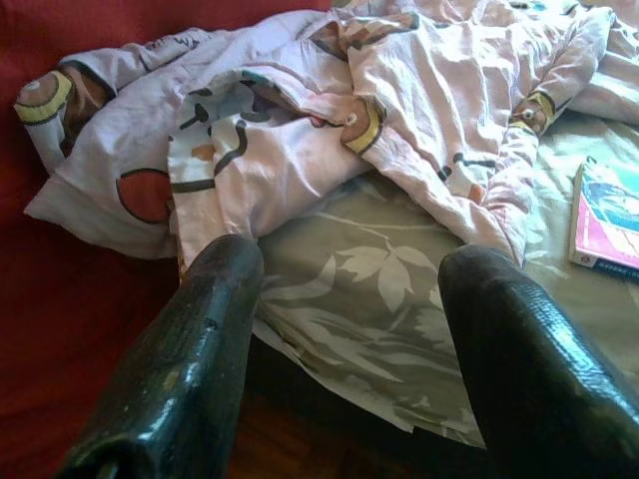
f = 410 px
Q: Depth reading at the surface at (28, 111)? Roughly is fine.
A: 37 cm
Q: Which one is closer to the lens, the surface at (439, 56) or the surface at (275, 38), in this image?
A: the surface at (439, 56)
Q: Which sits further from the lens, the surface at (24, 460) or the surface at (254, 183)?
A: the surface at (24, 460)
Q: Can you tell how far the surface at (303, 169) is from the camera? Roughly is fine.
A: 38 cm
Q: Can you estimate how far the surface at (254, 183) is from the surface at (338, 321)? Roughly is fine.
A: 17 cm
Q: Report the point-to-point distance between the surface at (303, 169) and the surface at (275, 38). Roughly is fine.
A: 27 cm
